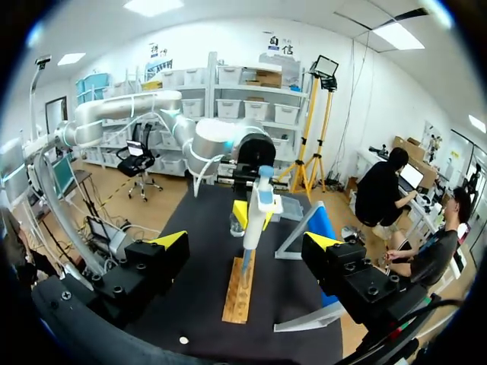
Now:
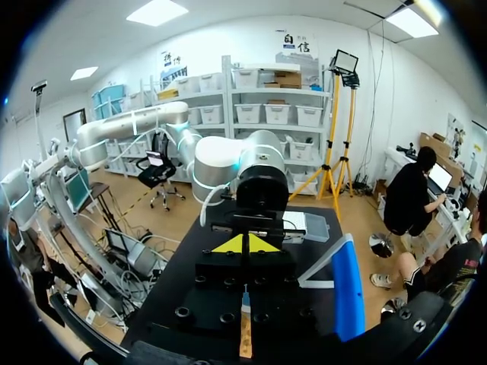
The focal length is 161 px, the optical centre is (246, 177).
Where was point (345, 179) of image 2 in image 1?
[318, 175]
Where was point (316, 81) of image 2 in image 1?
[295, 82]
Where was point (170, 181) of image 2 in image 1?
[148, 172]
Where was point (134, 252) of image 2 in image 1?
[115, 239]
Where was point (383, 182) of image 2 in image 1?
[354, 179]
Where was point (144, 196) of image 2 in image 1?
[122, 187]
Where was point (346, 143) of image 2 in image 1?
[320, 141]
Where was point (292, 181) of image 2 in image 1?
hidden
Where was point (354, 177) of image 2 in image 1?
[327, 174]
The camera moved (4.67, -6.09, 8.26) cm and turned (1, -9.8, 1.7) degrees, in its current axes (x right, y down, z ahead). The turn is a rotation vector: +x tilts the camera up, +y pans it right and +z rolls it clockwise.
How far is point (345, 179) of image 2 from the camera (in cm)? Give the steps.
Same point in image 1: (318, 175)
Lens distortion: too large to triangulate
Depth ~ 223.3 cm
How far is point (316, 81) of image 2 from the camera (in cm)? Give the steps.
Same point in image 1: (295, 82)
Lens distortion: too large to triangulate
Depth ~ 175.8 cm
